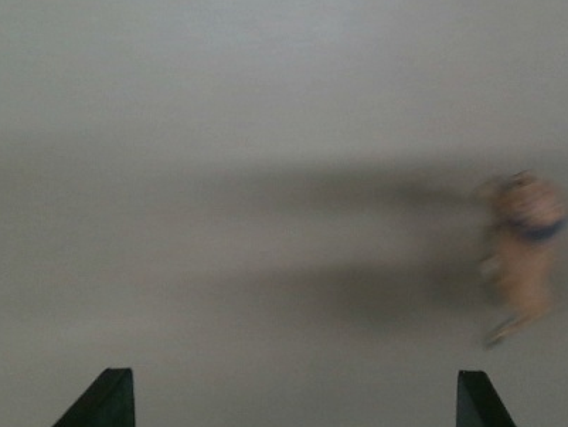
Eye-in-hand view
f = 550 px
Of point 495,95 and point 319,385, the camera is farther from point 319,385.
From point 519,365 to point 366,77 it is 222 mm.
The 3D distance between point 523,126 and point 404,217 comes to 95 mm.
